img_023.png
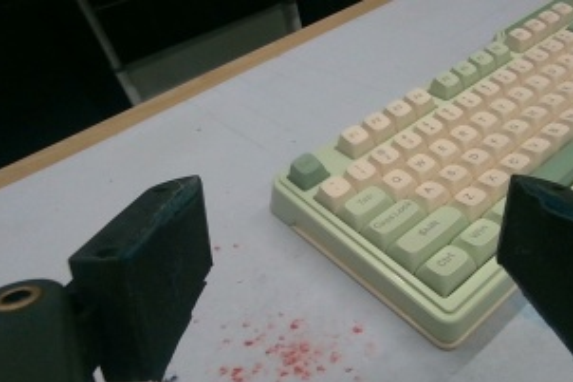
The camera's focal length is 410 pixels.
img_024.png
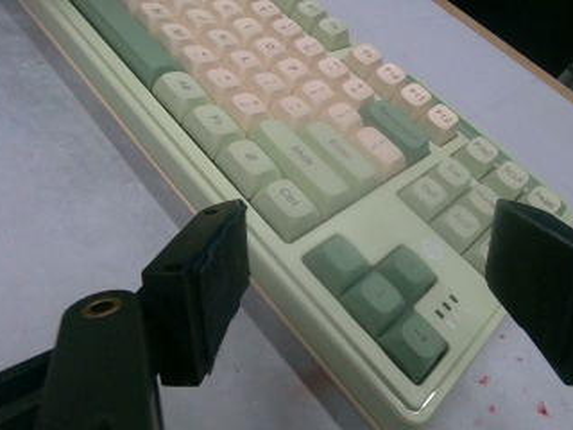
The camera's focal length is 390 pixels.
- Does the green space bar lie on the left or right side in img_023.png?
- Right.
